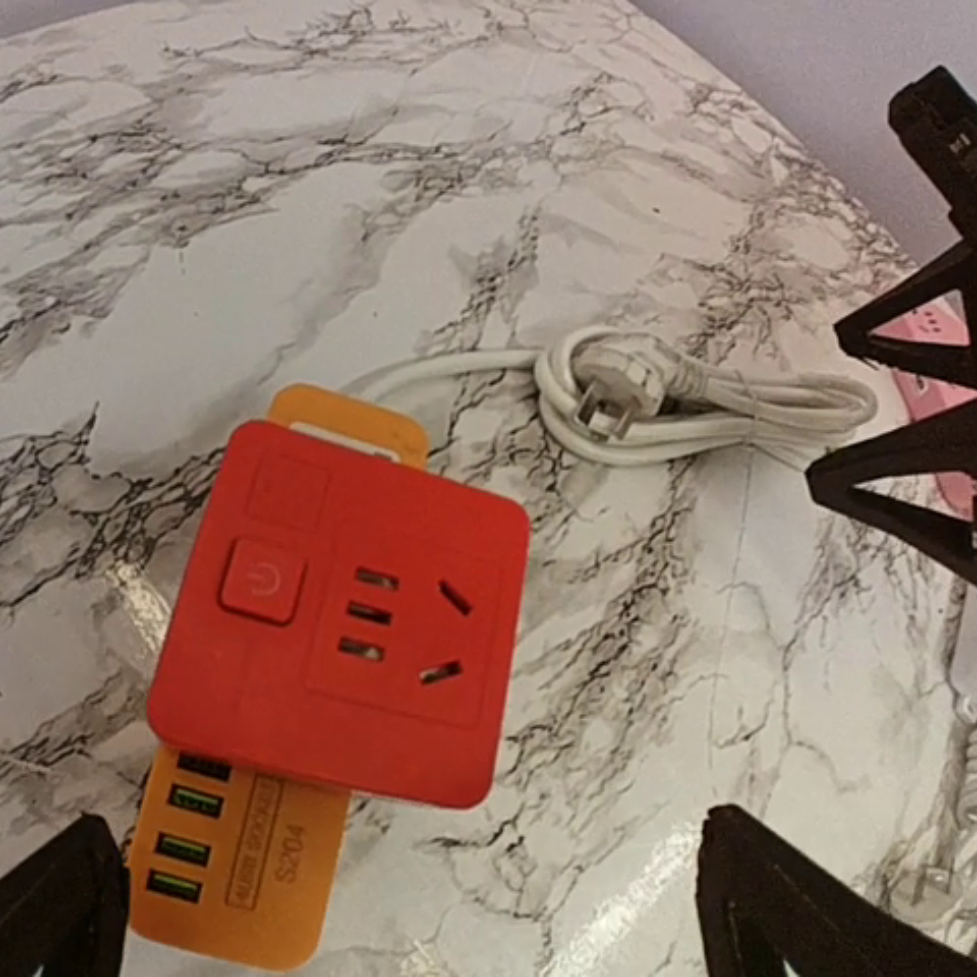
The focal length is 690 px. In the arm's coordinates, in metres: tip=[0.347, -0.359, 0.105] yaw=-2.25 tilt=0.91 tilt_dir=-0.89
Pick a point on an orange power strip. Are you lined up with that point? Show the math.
Orange power strip: at (235, 853)
Going straight down, the gripper lands at: (339, 841)
Gap right in the picture ≈ -0.025 m
Gap up in the picture ≈ -0.004 m
Picture right, in the arm's axes = (cos(yaw), sin(yaw)) = (cos(-2.25), sin(-2.25)) = (-0.628, -0.778)
Picture up, in the arm's axes = (-sin(yaw), cos(yaw)) = (0.778, -0.628)
Move = gap right * picture right + gap up * picture up = -0.025 * (-0.628, -0.778) + (-0.004) * (0.778, -0.628) = (0.013, 0.022) m
Target = tip + move = (0.347, -0.359) + (0.013, 0.022) = (0.360, -0.337) m
Distance to move = sqrt(0.013^2 + 0.022^2) = 0.026 m
Lined up (within 0.02 m)? 0.026 >= 0.02, so no
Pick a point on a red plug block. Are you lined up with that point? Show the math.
Red plug block: at (338, 652)
Going straight down, the gripper lands at: (339, 841)
Gap right in the picture ≈ -0.010 m
Gap up in the picture ≈ 0.033 m
Picture right, in the arm's axes = (cos(yaw), sin(yaw)) = (cos(-2.25), sin(-2.25)) = (-0.628, -0.778)
Picture up, in the arm's axes = (-sin(yaw), cos(yaw)) = (0.778, -0.628)
Move = gap right * picture right + gap up * picture up = -0.010 * (-0.628, -0.778) + 0.033 * (0.778, -0.628) = (0.032, -0.013) m
Target = tip + move = (0.347, -0.359) + (0.032, -0.013) = (0.379, -0.372) m
Distance to move = sqrt(0.032^2 + (-0.013)^2) = 0.035 m
Lined up (within 0.02 m)? 0.035 >= 0.02, so no
